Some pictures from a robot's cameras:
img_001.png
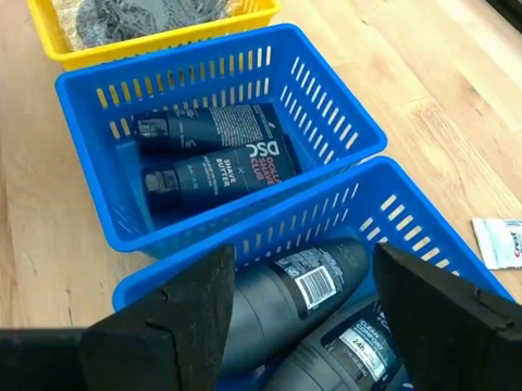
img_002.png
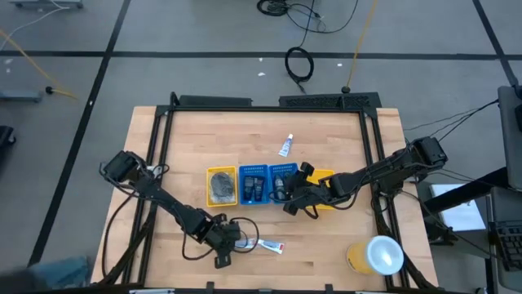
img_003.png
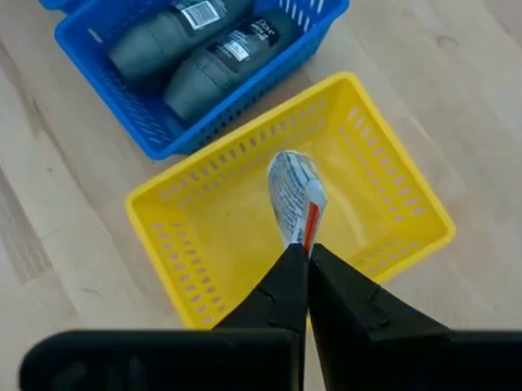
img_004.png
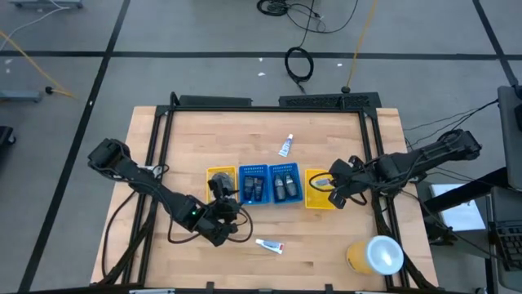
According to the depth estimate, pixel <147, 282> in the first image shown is 145 mm from the camera.
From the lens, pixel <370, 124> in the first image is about 198 mm away.
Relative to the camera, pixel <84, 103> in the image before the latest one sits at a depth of 276 mm.
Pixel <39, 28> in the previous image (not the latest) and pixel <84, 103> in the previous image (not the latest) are 78 mm apart.
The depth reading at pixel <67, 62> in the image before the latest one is 281 mm.
